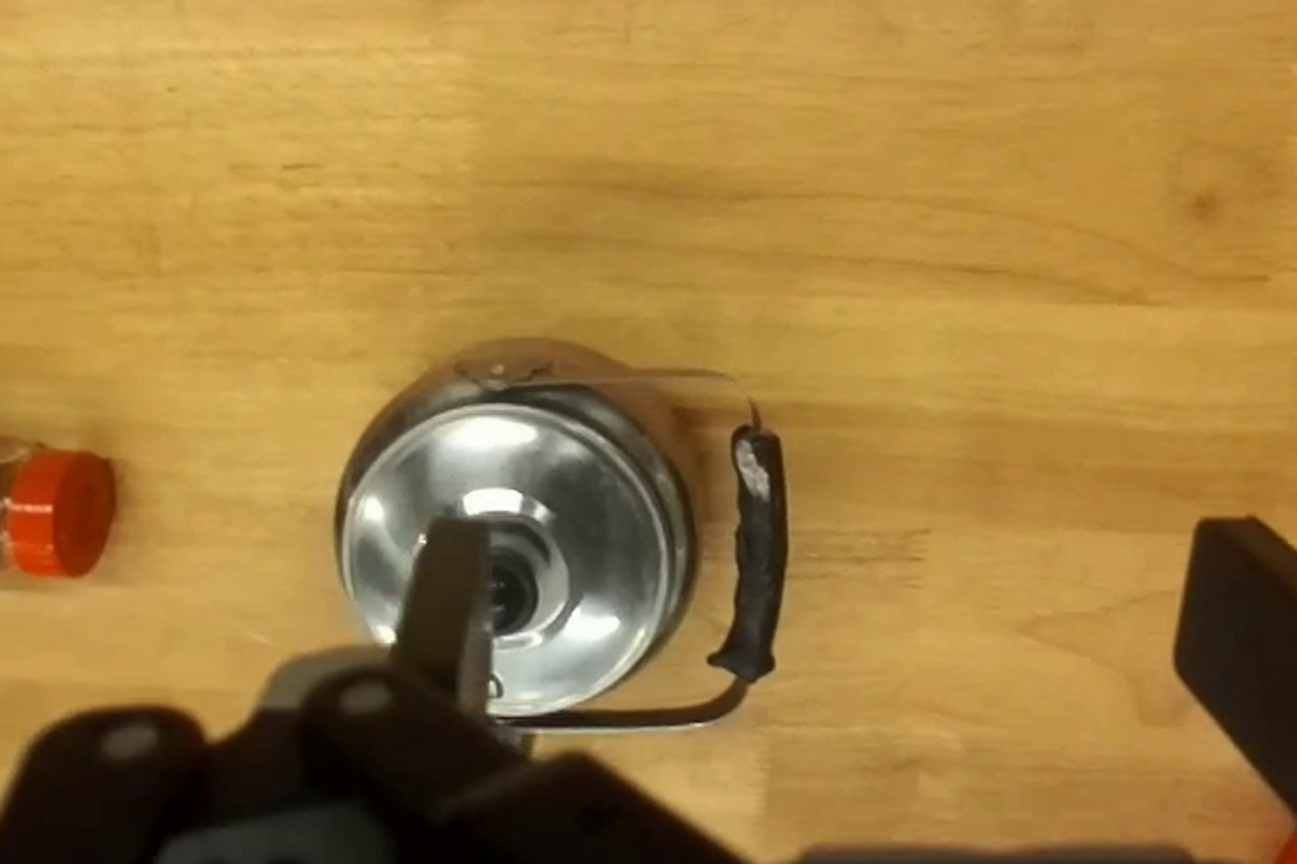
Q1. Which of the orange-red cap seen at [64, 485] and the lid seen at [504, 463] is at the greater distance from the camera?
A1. The orange-red cap.

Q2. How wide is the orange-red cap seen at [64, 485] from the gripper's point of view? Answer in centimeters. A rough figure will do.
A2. Roughly 3 centimeters.

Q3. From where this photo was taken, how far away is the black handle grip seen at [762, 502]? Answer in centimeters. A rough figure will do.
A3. 36 centimeters from the camera.

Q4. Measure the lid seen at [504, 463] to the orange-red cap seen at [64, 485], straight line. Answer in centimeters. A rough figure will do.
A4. About 17 centimeters apart.

